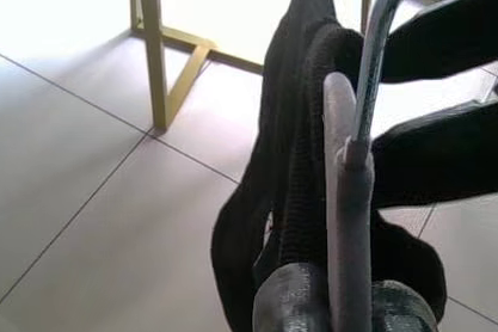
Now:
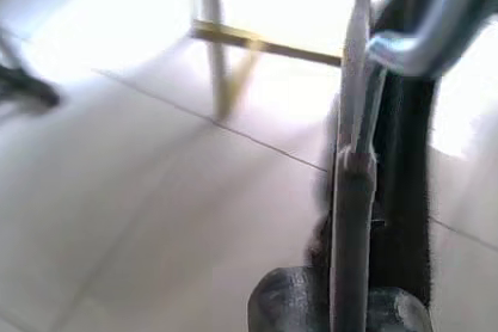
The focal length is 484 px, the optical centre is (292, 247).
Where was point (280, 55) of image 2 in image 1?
[225, 65]
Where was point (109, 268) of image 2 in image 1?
[18, 297]
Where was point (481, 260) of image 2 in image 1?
hidden
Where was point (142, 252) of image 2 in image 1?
[58, 280]
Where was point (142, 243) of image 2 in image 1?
[59, 269]
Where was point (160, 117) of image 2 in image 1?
[88, 124]
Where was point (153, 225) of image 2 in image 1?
[73, 249]
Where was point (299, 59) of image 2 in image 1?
[248, 71]
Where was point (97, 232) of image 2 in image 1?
[6, 254]
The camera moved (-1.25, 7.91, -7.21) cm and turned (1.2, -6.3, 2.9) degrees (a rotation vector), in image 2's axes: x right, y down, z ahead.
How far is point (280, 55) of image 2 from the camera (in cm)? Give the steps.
In image 1: (225, 65)
Lens distortion: small
Without the rotation = (225, 65) rotated by (-1.2, 6.3, -2.9) degrees = (270, 80)
Shift in y = 80 − 55 = 25 px
Pixels from centre = 80 − 247 = -167 px
Depth = (focal length × move down − pixels from centre × move ahead) ÷ shift = (484 × 7.91 − (-167) × (-7.21)) ÷ 25 = (3828.44 − 1204.07) ÷ 25 = 2624.37 ÷ 25 = 105.0 cm
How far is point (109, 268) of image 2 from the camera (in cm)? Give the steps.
In image 1: (18, 297)
Lens distortion: small
Without the rotation = (18, 297) rotated by (-1.2, 6.3, -2.9) degrees = (87, 316)
Shift in y = 316 − 268 = 48 px
Pixels from centre = 316 − 247 = 69 px
Depth = (focal length × move down − pixels from centre × move ahead) ÷ shift = (484 × 7.91 − 69 × (-7.21)) ÷ 48 = (3828.44 − (-497.49)) ÷ 48 = 4325.93 ÷ 48 = 90.1 cm
